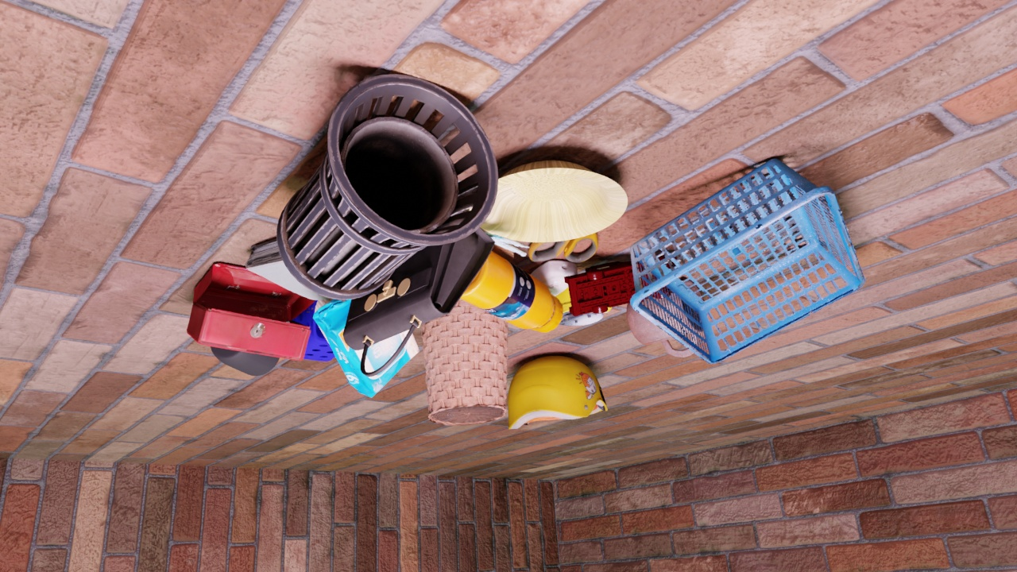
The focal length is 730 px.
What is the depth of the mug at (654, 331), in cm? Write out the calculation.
Opposite edges: (627, 307), (689, 355)
Real size ≈ 13.0 cm
Apparent size = √((689 - 627)² + (355 - 307)²) = 78 px
Depth = focal length · real size / apparent size = 730 · 13.0 / 78 = 121.7 cm
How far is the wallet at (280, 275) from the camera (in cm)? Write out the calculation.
Opposite edges: (248, 258), (329, 299)
Real size ≈ 12.6 cm
Apparent size = √((329 - 248)² + (299 - 258)²) = 91 px
Depth = focal length · real size / apparent size = 730 · 12.6 / 91 = 101.1 cm
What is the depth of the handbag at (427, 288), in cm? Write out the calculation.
Opposite edges: (348, 345), (491, 239)
Real size ≈ 20.8 cm
Apparent size = √((491 - 348)² + (345 - 239)²) = 178 px
Depth = focal length · real size / apparent size = 730 · 20.8 / 178 = 85.3 cm
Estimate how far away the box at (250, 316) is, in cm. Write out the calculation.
Opposite edges: (192, 306), (309, 328)
Real size ≈ 17.8 cm
Apparent size = √((309 - 192)² + (328 - 306)²) = 119 px
Depth = focal length · real size / apparent size = 730 · 17.8 / 119 = 109.2 cm
